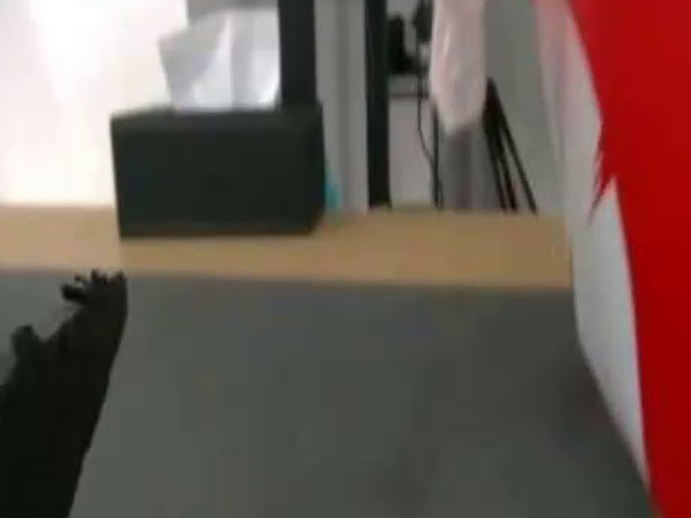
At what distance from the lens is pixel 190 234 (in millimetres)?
740

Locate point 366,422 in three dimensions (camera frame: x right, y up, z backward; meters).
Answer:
(0.011, -0.064, -0.373)

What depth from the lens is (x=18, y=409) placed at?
0.319ft

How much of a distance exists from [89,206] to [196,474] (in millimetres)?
651

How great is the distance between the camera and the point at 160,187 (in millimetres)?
738

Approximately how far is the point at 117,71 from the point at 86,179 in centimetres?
11.5

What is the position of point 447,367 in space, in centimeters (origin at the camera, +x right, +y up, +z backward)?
(6.2, -4.9, -42.7)

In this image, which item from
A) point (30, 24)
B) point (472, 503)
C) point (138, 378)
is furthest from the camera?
point (30, 24)

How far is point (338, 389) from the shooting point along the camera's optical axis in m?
0.41

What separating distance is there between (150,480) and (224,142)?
16.47 inches

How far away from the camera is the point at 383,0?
4.805 feet

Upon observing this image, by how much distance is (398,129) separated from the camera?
1802 mm

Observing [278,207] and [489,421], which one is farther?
[278,207]

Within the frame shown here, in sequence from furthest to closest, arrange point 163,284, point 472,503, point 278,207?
point 278,207 > point 163,284 > point 472,503

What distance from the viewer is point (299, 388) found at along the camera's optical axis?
413mm

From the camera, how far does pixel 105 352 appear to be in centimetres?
12.3

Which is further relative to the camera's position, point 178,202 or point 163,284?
point 178,202

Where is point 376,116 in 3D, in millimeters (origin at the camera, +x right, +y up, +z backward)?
(65, 218, -1477)

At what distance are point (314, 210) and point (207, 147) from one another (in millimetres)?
120

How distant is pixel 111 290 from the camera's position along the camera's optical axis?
0.13 meters

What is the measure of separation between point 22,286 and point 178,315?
175 mm

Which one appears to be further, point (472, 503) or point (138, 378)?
point (138, 378)

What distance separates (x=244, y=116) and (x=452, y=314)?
1.032 ft
